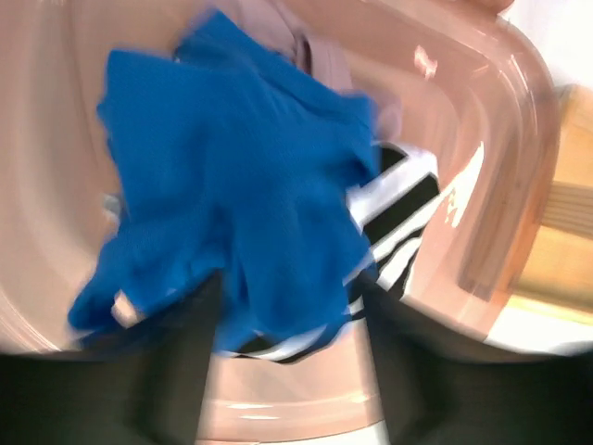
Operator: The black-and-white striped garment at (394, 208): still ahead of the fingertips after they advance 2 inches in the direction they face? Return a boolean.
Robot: true
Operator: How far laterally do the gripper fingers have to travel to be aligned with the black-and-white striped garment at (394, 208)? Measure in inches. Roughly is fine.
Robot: 3 inches right
